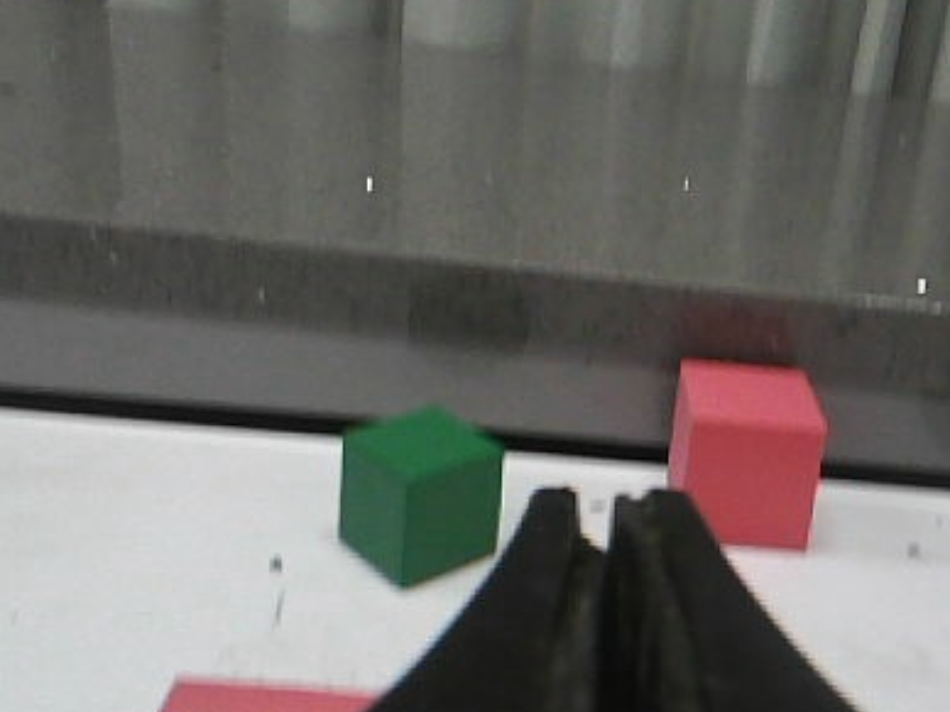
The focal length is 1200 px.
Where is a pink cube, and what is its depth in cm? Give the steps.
Pixel: (750, 429)
Edges: (737, 541), (756, 368)
Size in the image = sqrt((756 - 737)^2 + (541 - 368)^2) = 174 px
Actual size ≈ 8.1 cm
Distance from the camera = focal length * actual size / size in the image = 1200 * 8.1 / 174 = 55.9 cm
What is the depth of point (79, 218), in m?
0.556
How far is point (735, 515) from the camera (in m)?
0.526
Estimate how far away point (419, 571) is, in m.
0.474
